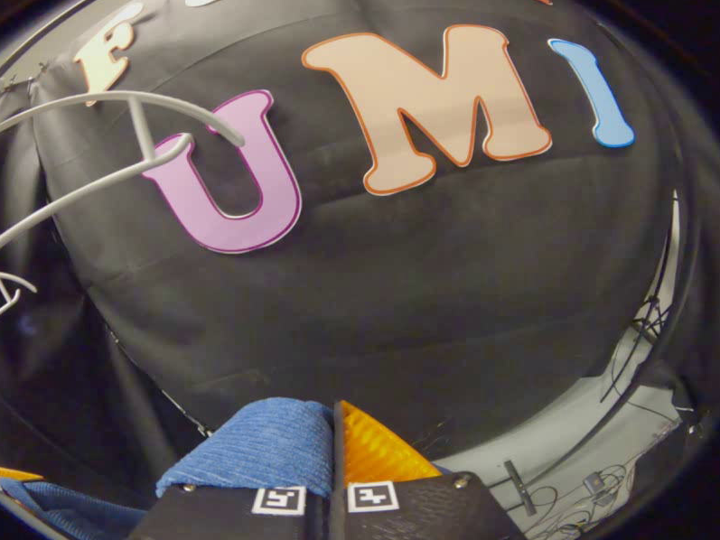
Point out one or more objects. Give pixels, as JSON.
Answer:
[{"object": "hangers", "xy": [15, 225]}]

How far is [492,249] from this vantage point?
47.8 centimetres

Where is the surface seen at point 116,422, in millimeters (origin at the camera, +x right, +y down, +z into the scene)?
(-623, 447, 446)

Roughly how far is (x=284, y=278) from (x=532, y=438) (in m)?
1.076

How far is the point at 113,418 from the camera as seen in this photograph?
1.456ft

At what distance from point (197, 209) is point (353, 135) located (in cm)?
30.9

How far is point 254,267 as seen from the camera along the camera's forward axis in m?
0.503

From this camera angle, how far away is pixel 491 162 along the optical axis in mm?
412

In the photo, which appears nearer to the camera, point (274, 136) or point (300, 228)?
point (274, 136)

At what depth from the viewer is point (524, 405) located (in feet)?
2.225

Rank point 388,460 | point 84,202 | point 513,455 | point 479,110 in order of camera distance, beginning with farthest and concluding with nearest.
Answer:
point 513,455, point 84,202, point 479,110, point 388,460

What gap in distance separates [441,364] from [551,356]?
12.21 inches

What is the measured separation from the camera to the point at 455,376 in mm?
585

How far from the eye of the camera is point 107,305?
511 millimetres

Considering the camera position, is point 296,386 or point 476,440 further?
point 476,440

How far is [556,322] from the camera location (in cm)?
53.3

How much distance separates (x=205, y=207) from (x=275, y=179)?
0.145 metres

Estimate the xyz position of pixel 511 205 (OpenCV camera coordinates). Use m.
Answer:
(0.265, -0.129, 0.443)
